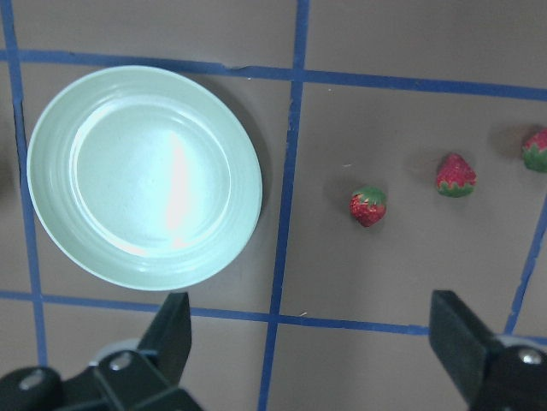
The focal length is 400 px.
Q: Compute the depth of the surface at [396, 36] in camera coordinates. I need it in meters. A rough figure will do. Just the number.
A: 0.32
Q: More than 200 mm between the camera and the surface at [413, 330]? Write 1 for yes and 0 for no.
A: 1
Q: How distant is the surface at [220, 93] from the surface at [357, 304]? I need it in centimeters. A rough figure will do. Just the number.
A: 24
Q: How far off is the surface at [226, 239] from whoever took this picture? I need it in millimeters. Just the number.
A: 363
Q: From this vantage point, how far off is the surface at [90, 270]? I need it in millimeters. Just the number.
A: 360
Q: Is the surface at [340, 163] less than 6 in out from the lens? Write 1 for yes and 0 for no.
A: 0
